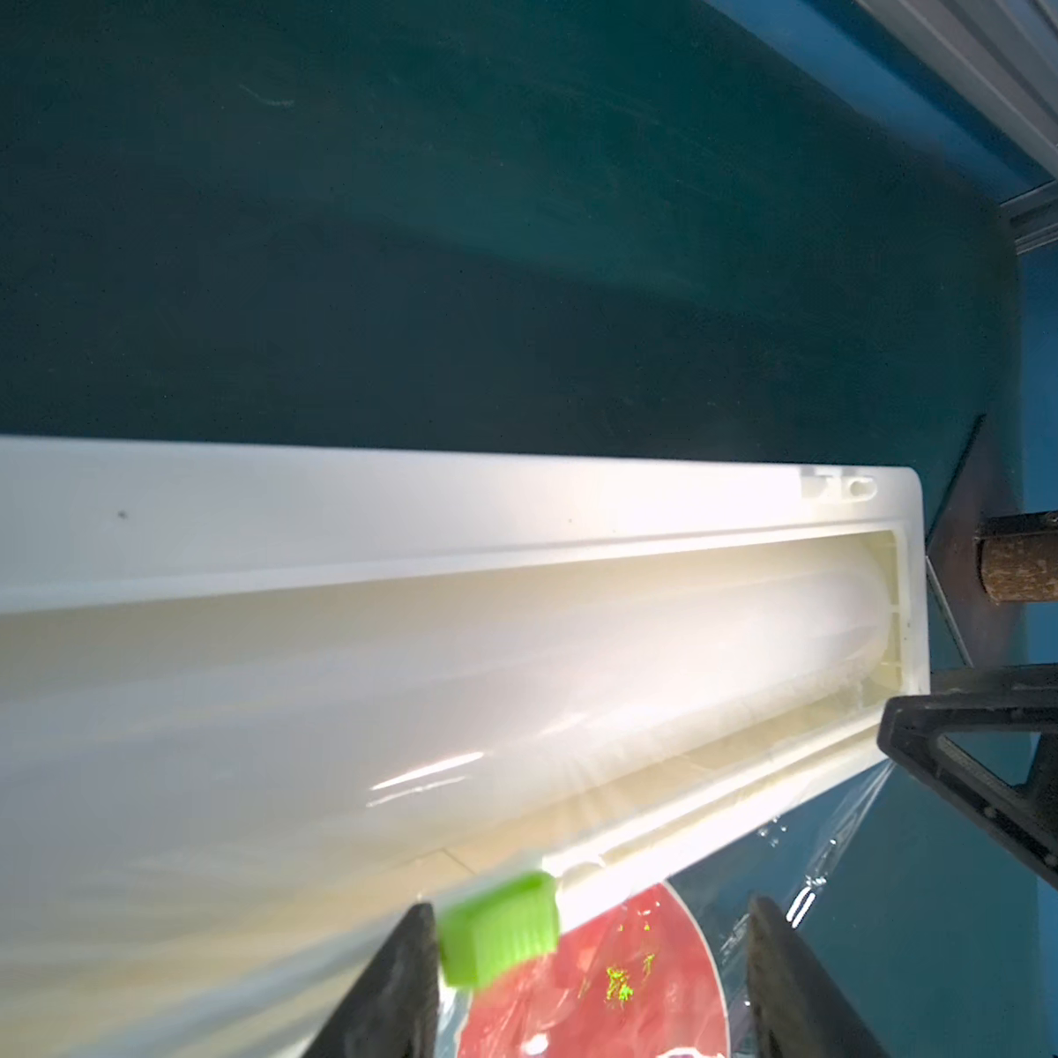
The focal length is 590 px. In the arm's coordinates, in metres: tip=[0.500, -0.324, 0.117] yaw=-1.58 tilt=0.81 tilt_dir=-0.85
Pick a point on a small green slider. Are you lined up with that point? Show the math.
Small green slider: pixel (496, 931)
Going straight down, the gripper lands at: (391, 757)
Error right in the image ≈ -0.008 m (as if seen from straight overhead; perspective puts the point's pixel right of the landing spot)
Error up in the image ≈ -0.011 m
Image right, in the arm's axes = (cos(yaw), sin(yaw)) = (cos(-1.58), sin(-1.58)) = (-0.009, -1.000)
Image up, in the arm's axes = (-sin(yaw), cos(yaw)) = (1.000, -0.009)
Move = error right * image right + error up * image up = -0.008 * (-0.009, -1.000) + (-0.011) * (1.000, -0.009) = (-0.011, 0.008) m
Target = tip + move = (0.500, -0.324) + (-0.011, 0.008) = (0.489, -0.316) m
Length of the move = sqrt((-0.011)^2 + 0.008^2) = 0.014 m
Lined up (within 0.02 m)? 0.014 < 0.02, so yes
